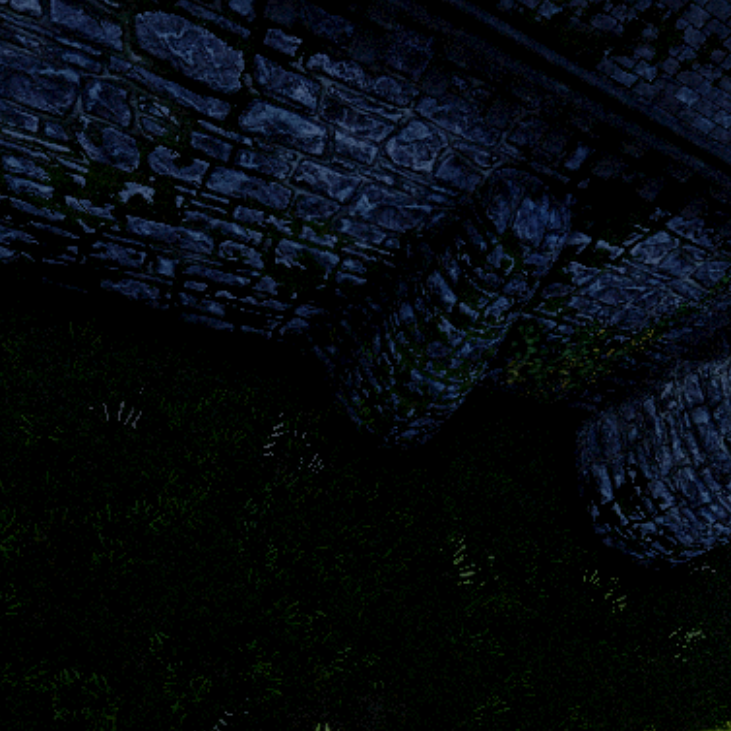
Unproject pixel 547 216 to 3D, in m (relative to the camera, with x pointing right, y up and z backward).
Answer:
(2.93, 2.31, -9.77)

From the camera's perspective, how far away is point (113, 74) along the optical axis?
8457 mm

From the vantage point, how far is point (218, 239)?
1089cm

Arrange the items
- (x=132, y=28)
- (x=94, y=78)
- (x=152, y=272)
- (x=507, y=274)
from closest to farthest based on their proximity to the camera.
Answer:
(x=132, y=28) < (x=94, y=78) < (x=507, y=274) < (x=152, y=272)

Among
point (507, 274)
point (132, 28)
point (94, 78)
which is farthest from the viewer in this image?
point (507, 274)

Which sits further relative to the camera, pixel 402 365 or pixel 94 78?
pixel 402 365

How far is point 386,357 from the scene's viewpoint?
11820 mm

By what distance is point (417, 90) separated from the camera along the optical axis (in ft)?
28.0

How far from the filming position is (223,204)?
10.2 metres

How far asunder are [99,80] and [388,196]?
13.3 feet

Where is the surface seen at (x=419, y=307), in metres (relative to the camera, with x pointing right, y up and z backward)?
(1.03, 0.98, -11.12)

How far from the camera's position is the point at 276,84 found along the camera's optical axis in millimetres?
8518

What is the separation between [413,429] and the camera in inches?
495

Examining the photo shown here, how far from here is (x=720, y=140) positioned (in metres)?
8.53

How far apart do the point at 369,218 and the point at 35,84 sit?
15.2ft

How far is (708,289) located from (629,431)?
155 inches

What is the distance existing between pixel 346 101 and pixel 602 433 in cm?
1048

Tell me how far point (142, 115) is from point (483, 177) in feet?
15.7

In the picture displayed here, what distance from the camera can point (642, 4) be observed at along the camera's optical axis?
7047mm

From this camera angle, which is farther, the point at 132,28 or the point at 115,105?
the point at 115,105

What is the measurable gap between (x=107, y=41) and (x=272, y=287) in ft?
15.4

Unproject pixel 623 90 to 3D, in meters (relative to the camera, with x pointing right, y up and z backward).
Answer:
(3.32, 3.45, -7.92)

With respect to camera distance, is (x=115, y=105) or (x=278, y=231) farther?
(x=278, y=231)
